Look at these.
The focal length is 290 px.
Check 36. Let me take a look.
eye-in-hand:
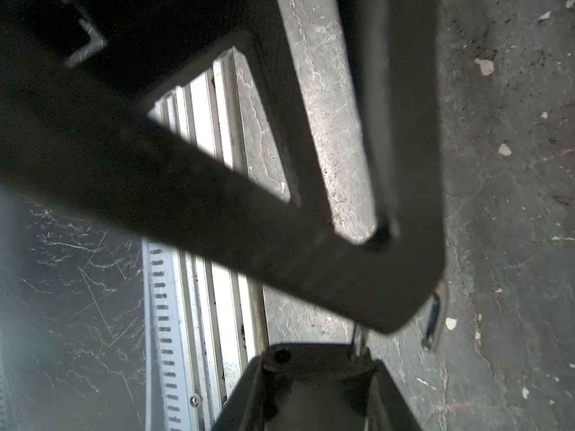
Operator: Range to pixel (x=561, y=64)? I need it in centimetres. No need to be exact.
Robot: 15 centimeters
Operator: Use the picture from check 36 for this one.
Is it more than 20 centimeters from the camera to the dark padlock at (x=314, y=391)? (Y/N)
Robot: N
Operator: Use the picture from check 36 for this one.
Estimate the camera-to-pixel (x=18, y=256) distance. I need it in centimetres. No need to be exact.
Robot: 46 centimeters
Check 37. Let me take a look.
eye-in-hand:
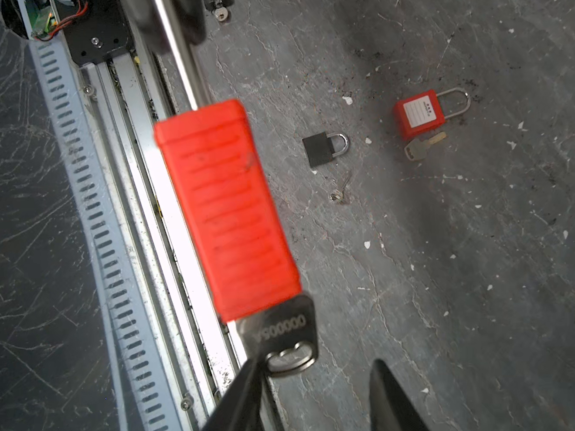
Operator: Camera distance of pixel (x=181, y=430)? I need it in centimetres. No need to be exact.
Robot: 33 centimeters
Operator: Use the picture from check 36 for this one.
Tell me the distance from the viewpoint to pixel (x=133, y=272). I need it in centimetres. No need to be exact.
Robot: 34 centimeters
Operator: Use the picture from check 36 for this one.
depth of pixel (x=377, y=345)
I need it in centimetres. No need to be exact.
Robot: 22 centimeters
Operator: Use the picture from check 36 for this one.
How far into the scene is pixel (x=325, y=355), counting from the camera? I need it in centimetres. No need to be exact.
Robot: 9 centimeters
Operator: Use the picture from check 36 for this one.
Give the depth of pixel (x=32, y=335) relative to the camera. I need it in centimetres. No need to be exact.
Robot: 45 centimeters
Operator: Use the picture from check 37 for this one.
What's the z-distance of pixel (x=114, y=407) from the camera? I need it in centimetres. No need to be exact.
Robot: 34 centimeters
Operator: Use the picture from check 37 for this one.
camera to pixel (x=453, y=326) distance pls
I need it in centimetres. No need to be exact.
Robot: 31 centimeters
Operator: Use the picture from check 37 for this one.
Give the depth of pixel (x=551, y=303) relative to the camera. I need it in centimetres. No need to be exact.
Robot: 30 centimeters
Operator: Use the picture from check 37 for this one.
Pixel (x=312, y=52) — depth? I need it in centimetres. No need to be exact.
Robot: 35 centimeters
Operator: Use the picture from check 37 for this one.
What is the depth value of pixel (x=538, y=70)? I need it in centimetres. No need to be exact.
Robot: 32 centimeters
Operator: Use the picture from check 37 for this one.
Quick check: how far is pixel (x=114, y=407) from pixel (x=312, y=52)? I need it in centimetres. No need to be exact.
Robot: 43 centimeters
